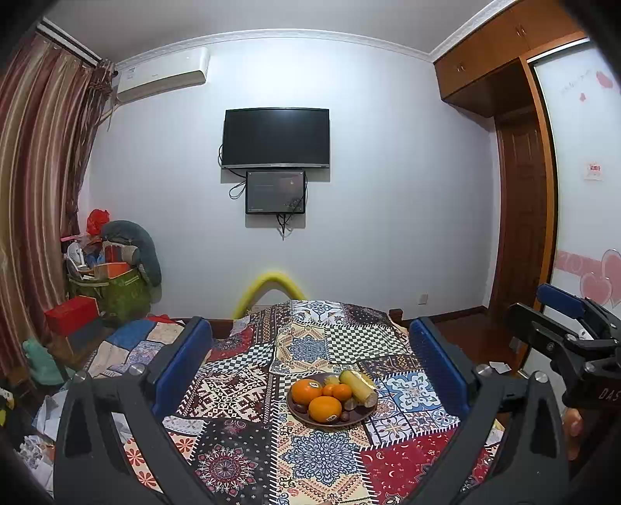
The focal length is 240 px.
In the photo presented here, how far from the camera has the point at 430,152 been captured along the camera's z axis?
1.666 metres

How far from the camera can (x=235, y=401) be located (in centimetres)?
40.5

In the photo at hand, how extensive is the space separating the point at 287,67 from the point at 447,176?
1575 mm

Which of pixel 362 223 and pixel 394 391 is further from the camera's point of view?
pixel 362 223

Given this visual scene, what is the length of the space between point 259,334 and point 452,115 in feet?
7.460

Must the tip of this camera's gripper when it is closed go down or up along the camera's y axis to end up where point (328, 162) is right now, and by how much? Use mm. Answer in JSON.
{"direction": "up", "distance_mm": 630}

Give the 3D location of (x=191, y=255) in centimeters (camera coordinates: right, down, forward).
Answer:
(-86.4, 3.2, 157.8)

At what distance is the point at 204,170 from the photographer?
1498 millimetres

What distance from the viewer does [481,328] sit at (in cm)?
171.8

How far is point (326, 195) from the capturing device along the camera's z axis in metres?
1.634

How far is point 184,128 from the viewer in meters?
1.420

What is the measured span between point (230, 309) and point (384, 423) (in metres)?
1.519

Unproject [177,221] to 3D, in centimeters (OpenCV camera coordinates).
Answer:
(-96.5, -20.9, 152.5)

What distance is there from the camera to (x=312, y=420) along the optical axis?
374 millimetres

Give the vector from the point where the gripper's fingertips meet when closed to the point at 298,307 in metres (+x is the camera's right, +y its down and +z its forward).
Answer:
(-0.047, 0.180, 0.751)

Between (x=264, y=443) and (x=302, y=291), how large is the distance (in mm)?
1419

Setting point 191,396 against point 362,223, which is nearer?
point 191,396

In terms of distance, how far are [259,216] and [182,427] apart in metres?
1.412

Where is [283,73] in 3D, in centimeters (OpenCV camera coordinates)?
(-20.7, -133.3, 143.3)

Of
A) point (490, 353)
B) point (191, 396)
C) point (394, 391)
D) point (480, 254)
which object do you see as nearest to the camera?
point (191, 396)

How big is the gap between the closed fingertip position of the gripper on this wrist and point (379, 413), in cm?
42.3

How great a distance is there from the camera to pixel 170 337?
0.905 meters

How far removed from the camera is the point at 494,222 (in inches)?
72.72

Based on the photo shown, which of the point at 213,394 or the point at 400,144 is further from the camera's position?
the point at 400,144

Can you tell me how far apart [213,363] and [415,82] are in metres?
2.354

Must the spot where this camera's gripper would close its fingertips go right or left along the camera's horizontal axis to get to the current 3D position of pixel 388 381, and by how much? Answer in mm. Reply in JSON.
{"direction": "right", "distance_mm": 187}

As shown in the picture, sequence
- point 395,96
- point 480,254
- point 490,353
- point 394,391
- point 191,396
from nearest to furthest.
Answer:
point 191,396
point 394,391
point 490,353
point 395,96
point 480,254
